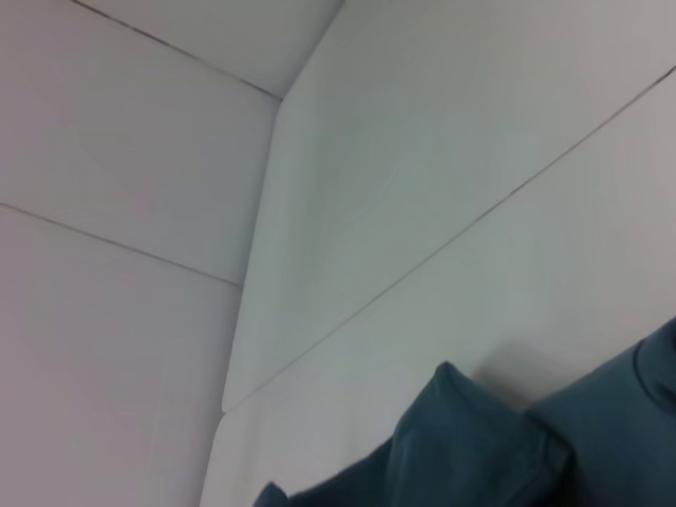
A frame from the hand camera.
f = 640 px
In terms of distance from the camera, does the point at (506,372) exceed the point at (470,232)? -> No.
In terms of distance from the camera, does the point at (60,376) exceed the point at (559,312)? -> Yes.
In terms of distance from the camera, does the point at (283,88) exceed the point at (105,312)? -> Yes.
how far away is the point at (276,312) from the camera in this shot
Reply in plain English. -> The point at (276,312) sits 0.806 metres from the camera.
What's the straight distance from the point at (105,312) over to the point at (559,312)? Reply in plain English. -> Measured point to point, the point at (105,312) and the point at (559,312) are 0.695 metres apart.
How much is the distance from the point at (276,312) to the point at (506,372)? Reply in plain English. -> The actual distance between the point at (276,312) and the point at (506,372) is close to 0.473 metres.
